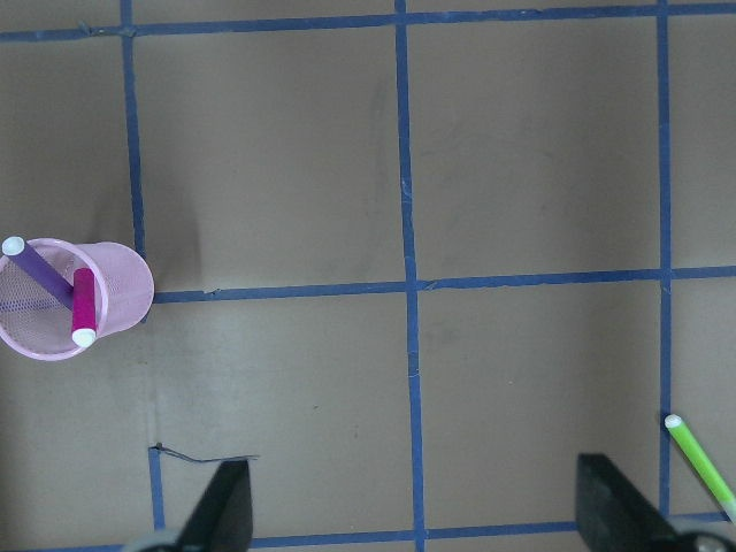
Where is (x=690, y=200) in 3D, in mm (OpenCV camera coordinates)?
(295, -70, 492)

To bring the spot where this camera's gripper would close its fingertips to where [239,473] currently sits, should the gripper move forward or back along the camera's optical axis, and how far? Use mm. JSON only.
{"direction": "back", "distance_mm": 22}

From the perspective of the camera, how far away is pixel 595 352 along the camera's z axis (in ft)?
1.645

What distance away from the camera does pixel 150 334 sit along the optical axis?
1.618 ft

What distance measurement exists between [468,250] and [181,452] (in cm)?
32.9

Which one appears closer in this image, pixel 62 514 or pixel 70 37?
pixel 70 37

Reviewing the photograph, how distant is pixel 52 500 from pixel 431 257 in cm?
42.6

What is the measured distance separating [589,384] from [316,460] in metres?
0.267

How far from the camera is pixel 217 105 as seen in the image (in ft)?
1.570

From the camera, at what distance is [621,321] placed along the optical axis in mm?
500

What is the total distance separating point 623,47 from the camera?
48.1 centimetres

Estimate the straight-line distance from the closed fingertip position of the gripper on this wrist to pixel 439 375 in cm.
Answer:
34.7

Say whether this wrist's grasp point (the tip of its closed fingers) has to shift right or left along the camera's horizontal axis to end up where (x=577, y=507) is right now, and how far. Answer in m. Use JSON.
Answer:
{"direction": "right", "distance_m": 0.045}

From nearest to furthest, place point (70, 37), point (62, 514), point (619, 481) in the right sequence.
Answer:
1. point (619, 481)
2. point (70, 37)
3. point (62, 514)

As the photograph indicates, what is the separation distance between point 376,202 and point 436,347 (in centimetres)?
14.5

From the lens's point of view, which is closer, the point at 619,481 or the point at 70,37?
the point at 619,481

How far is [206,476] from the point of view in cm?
50.4

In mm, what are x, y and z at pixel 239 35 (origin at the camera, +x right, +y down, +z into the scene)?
(-116, -214, 474)

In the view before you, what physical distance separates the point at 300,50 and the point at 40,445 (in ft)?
1.437

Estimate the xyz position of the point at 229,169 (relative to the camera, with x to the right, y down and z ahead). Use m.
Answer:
(-0.127, -0.096, 0.483)

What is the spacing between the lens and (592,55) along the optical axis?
0.481m

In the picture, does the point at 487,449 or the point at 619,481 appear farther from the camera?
the point at 487,449

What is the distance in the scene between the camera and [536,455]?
50.8 centimetres

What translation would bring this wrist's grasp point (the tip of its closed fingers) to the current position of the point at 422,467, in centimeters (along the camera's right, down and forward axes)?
(3.8, 12.4, 34.7)

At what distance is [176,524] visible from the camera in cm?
50.8

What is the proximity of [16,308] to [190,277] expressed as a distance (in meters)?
0.136

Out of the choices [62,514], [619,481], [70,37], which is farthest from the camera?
[62,514]
